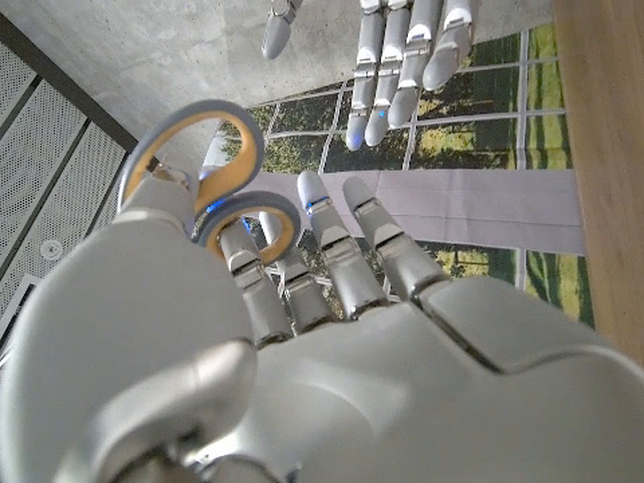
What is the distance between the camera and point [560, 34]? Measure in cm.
68.0 cm
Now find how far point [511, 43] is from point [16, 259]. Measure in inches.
62.7 in
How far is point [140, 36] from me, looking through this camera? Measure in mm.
913 mm
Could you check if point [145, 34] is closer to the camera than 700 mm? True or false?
false
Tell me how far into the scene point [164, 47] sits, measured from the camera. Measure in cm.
93.4 cm
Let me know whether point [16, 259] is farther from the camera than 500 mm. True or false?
true
